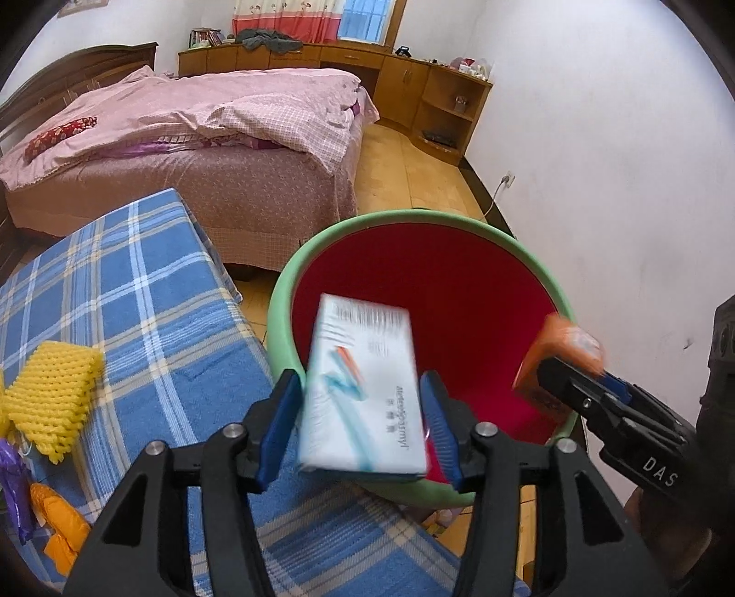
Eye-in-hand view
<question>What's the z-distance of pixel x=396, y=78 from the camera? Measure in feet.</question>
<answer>6.6 ft</answer>
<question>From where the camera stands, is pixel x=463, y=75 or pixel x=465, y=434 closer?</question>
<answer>pixel x=465, y=434</answer>
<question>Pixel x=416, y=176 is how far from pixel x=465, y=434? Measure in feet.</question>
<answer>6.3 ft</answer>
